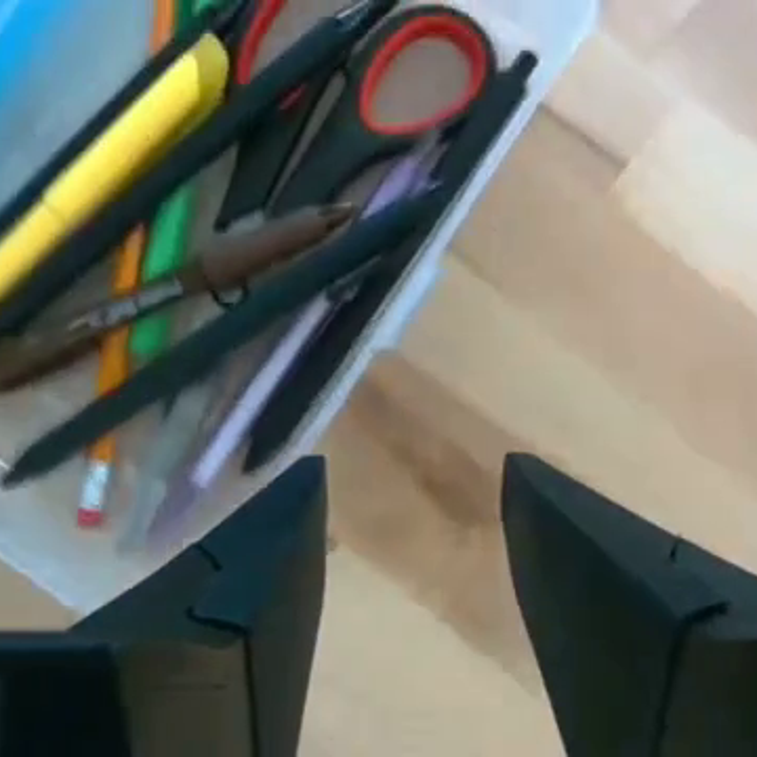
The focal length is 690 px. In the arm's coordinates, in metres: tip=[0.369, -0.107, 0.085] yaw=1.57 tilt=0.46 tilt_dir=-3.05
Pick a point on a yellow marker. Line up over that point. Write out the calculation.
Yellow marker: pixel (55, 200)
Spot straight below the gripper: (416, 471)
Error right in the image ≈ -0.097 m
Error up in the image ≈ 0.074 m
Image right, in the arm's axes = (cos(yaw), sin(yaw)) = (cos(1.57), sin(1.57)) = (0.001, 1.000)
Image up, in the arm's axes = (-sin(yaw), cos(yaw)) = (-1.000, 0.001)
Move = error right · image right + error up · image up = -0.097 · (0.001, 1.000) + 0.074 · (-1.000, 0.001) = (-0.074, -0.097) m
Target = tip + move = (0.369, -0.107) + (-0.074, -0.097) = (0.295, -0.204) m
Length of the move = √((-0.074)² + (-0.097)²) = 0.122 m
Already lined up (within 0.02 m)? 0.122 ≥ 0.02, so no
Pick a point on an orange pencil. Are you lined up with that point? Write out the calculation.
Orange pencil: pixel (112, 339)
Spot straight below the gripper: (416, 471)
Error right in the image ≈ -0.086 m
Error up in the image ≈ 0.038 m
Image right, in the arm's axes = (cos(yaw), sin(yaw)) = (cos(1.57), sin(1.57)) = (0.001, 1.000)
Image up, in the arm's axes = (-sin(yaw), cos(yaw)) = (-1.000, 0.001)
Move = error right · image right + error up · image up = -0.086 · (0.001, 1.000) + 0.038 · (-1.000, 0.001) = (-0.038, -0.086) m
Target = tip + move = (0.369, -0.107) + (-0.038, -0.086) = (0.331, -0.193) m
Length of the move = √((-0.038)² + (-0.086)²) = 0.094 m
Lined up (within 0.02 m)? 0.094 ≥ 0.02, so no
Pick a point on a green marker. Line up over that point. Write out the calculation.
Green marker: pixel (173, 236)
Spot straight below the gripper: (416, 471)
Error right in the image ≈ -0.068 m
Error up in the image ≈ 0.067 m
Image right, in the arm's axes = (cos(yaw), sin(yaw)) = (cos(1.57), sin(1.57)) = (0.001, 1.000)
Image up, in the arm's axes = (-sin(yaw), cos(yaw)) = (-1.000, 0.001)
Move = error right · image right + error up · image up = -0.068 · (0.001, 1.000) + 0.067 · (-1.000, 0.001) = (-0.067, -0.068) m
Target = tip + move = (0.369, -0.107) + (-0.067, -0.068) = (0.302, -0.175) m
Length of the move = √((-0.067)² + (-0.068)²) = 0.095 m
Already lined up (within 0.02 m)? 0.095 ≥ 0.02, so no
